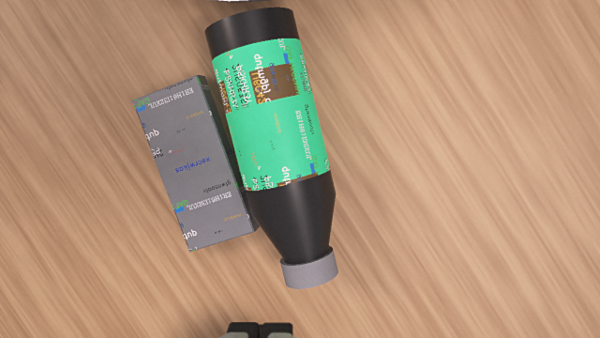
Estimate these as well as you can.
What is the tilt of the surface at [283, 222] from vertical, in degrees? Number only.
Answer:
68
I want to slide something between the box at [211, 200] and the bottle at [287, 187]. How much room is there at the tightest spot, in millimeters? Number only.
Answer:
9
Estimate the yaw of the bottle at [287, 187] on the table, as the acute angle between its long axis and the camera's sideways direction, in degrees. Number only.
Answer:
76
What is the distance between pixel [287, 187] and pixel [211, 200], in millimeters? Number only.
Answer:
63
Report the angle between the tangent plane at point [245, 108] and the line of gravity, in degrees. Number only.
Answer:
72
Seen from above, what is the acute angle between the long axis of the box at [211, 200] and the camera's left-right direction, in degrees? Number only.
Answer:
71
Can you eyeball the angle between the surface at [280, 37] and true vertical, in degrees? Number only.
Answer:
44
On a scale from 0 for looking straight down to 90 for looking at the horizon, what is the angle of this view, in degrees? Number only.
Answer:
12
